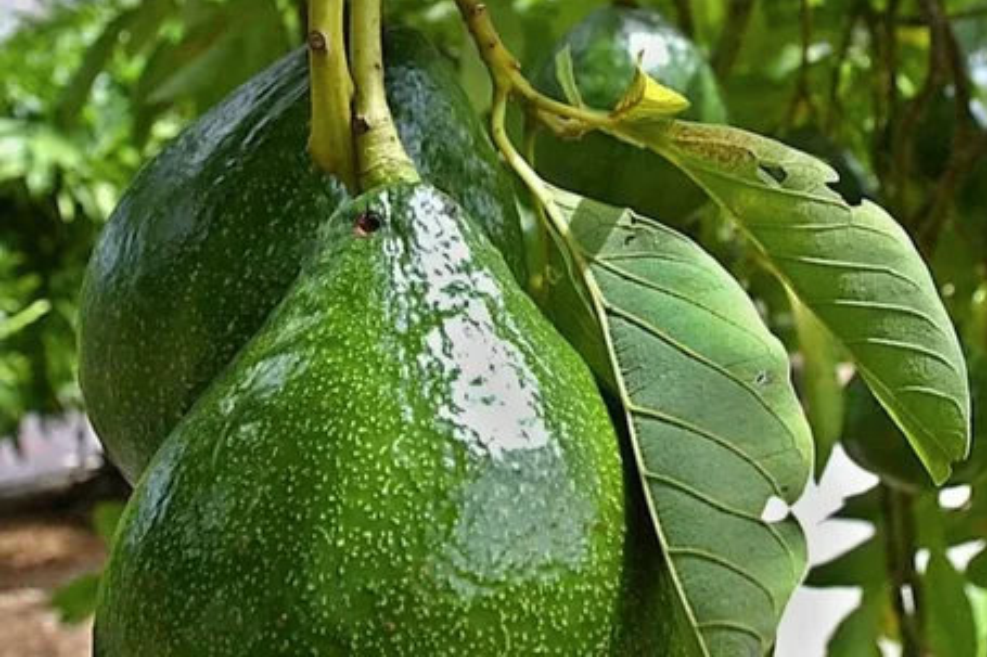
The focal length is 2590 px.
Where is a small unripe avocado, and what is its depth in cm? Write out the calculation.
Position in the image: (246, 235)
Edges: (81, 369), (454, 74)
Size in pixels = sqrt((454 - 81)**2 + (369 - 74)**2) = 476 px
Actual size ~ 9.4 cm
Depth = focal length * actual size / size in pixels = 2590 * 9.4 / 476 = 51.1 cm
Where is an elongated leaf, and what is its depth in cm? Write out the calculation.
Position in the image: (842, 276)
Edges: (703, 124), (968, 445)
Size in pixels = sqrt((968 - 703)**2 + (445 - 124)**2) = 416 px
Actual size ~ 8.6 cm
Depth = focal length * actual size / size in pixels = 2590 * 8.6 / 416 = 53.5 cm
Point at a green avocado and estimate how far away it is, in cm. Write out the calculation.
Position in the image: (382, 467)
Edges: (96, 636), (578, 358)
Size in pixels = sqrt((578 - 96)**2 + (636 - 358)**2) = 556 px
Actual size ~ 9.5 cm
Depth = focal length * actual size / size in pixels = 2590 * 9.5 / 556 = 44.3 cm
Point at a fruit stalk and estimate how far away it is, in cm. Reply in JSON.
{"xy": [369, 42], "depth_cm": 47.4}
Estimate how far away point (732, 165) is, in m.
0.536
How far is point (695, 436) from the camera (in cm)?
48.5
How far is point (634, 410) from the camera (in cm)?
48.7
